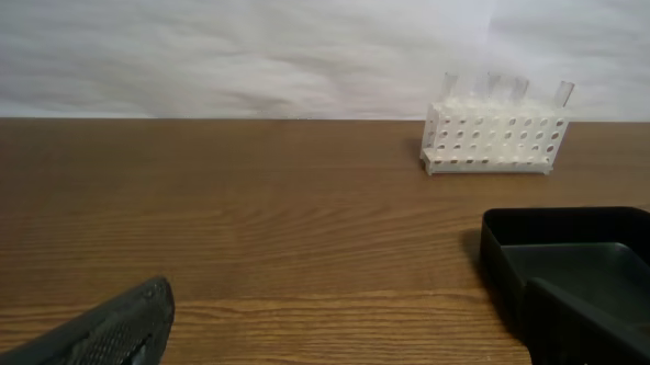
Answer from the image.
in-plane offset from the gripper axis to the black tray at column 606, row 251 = right by 10 in, down by 7 in
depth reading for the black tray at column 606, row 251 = 15 in
